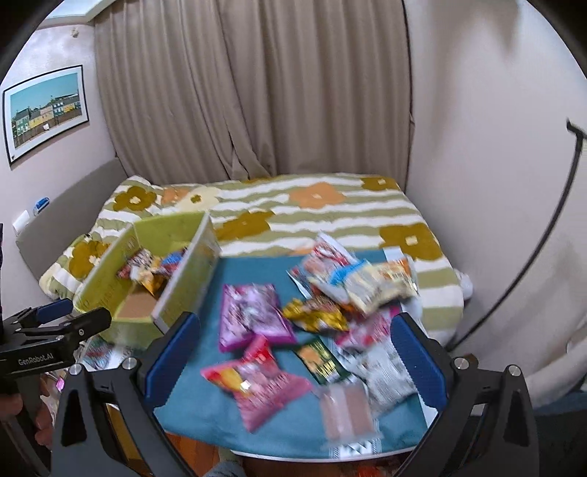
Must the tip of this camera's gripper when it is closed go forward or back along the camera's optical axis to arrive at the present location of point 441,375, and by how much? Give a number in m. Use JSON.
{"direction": "back", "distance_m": 0.071}

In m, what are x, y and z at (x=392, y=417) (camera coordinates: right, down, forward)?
(0.140, 0.237, 0.233)

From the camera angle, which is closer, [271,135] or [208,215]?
[208,215]

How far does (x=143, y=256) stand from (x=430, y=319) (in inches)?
30.84

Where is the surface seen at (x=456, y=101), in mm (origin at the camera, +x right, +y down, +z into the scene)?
(720, -663, 628)

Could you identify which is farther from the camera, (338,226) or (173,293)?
(338,226)

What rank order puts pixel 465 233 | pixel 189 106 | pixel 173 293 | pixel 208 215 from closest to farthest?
pixel 173 293 → pixel 208 215 → pixel 465 233 → pixel 189 106

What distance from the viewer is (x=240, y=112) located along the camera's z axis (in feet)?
3.799

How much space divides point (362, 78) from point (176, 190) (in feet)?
4.585

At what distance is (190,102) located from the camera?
1.112m

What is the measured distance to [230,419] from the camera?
253 millimetres

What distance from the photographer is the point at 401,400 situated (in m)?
0.245

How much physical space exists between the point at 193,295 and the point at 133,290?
23.4 cm

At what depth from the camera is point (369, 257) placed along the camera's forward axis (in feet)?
1.631

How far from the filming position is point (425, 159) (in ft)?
3.471

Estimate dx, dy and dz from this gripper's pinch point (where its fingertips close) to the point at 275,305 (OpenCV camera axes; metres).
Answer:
(-0.030, 0.052, 0.234)

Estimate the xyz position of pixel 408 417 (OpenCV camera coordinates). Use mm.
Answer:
(164, 235, 223)

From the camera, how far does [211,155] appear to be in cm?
138.4

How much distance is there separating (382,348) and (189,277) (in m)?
0.335

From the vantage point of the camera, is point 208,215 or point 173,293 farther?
point 208,215

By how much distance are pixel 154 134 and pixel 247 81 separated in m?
0.766

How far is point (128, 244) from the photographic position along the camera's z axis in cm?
47.7

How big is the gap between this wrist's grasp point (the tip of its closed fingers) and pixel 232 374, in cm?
20.2

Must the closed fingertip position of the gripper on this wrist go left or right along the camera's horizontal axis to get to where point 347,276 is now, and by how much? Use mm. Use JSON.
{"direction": "right", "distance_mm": 81}

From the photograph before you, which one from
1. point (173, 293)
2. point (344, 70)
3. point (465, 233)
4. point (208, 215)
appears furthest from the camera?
point (344, 70)

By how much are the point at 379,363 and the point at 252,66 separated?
146.7 centimetres

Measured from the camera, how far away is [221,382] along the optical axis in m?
0.258
